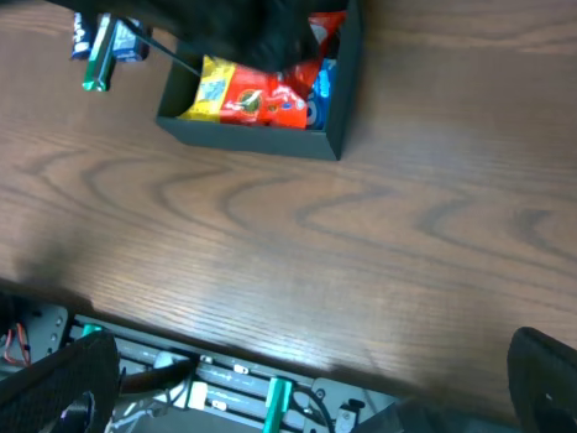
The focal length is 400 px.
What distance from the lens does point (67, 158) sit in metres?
0.571

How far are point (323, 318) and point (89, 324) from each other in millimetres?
274

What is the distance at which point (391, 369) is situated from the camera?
1.298ft

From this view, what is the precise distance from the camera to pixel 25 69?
635 mm

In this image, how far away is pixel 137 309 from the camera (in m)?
0.487

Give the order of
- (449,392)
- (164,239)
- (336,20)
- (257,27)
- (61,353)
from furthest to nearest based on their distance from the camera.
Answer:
(164,239) > (336,20) > (449,392) > (257,27) > (61,353)

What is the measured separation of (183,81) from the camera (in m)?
0.477

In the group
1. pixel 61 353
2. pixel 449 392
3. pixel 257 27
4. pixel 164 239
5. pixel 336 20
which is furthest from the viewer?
pixel 164 239

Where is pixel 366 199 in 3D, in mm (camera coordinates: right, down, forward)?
(87, -19, 442)

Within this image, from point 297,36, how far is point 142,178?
1.010 ft

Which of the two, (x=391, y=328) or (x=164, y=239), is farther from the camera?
(x=164, y=239)

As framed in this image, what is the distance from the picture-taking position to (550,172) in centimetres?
39.6

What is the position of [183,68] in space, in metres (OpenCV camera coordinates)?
(-0.123, -0.174, 0.474)

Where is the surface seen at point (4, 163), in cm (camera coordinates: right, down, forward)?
(-41.5, -7.7, 60.1)

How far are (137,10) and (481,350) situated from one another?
0.398m

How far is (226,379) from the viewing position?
0.423 metres

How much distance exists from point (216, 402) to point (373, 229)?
245 mm

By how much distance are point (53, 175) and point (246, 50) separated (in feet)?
1.334

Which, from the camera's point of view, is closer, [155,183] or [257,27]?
[257,27]

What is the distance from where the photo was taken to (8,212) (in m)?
0.577

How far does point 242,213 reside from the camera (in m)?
0.479

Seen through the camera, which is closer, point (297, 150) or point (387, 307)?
point (387, 307)

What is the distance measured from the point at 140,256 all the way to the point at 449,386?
377mm
